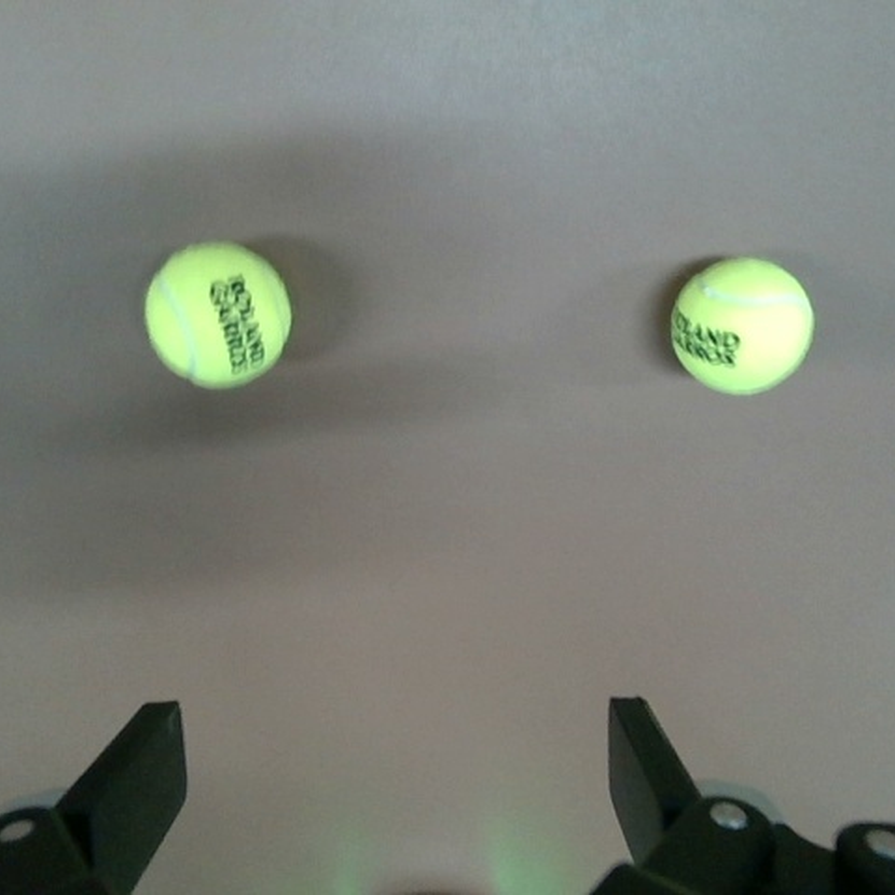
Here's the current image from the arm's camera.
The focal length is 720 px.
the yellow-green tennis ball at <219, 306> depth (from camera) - 33.5 centimeters
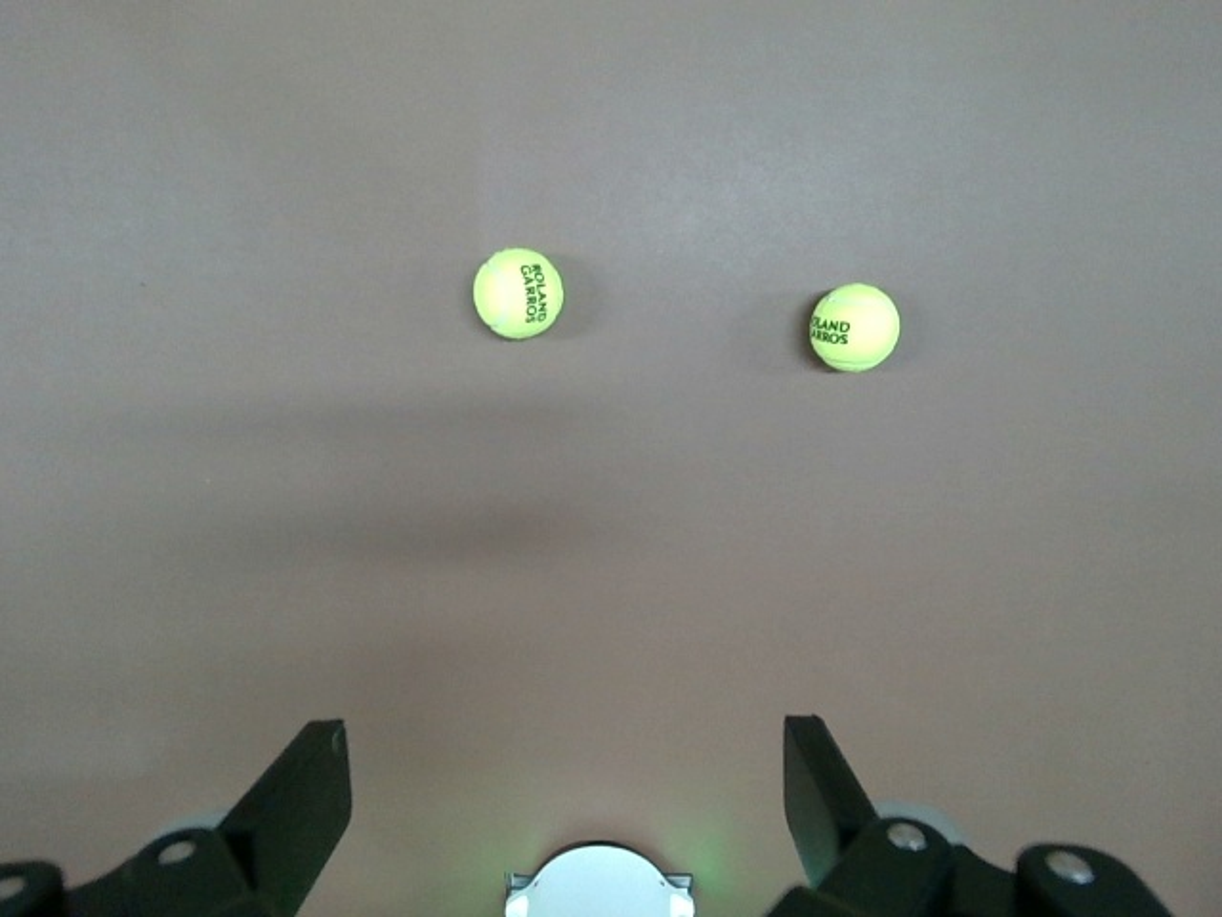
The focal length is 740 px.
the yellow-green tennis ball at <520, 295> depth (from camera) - 55.6 centimeters
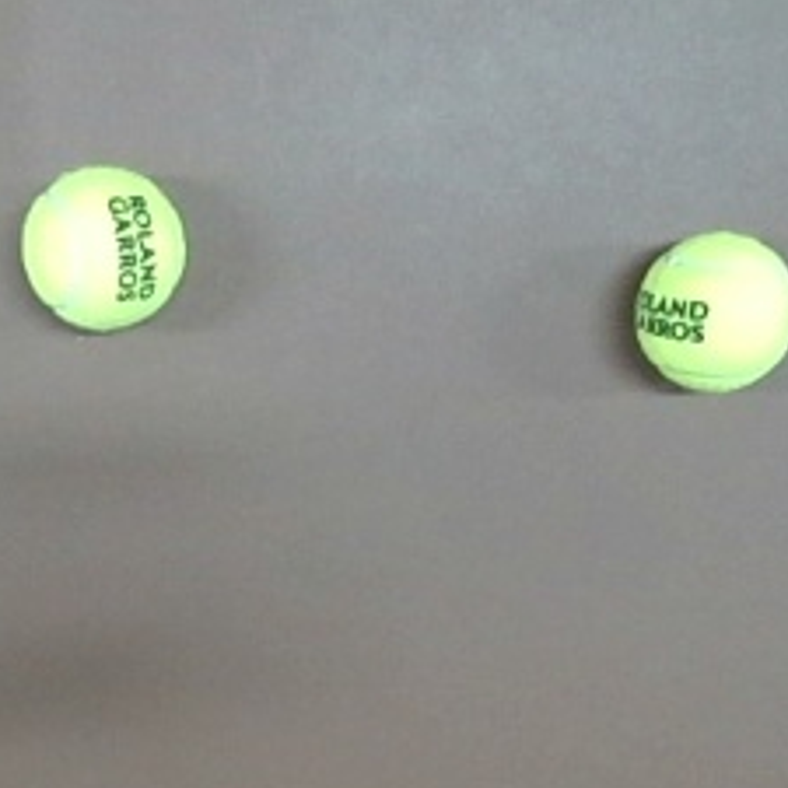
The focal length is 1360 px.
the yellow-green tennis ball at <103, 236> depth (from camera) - 55.8 centimeters
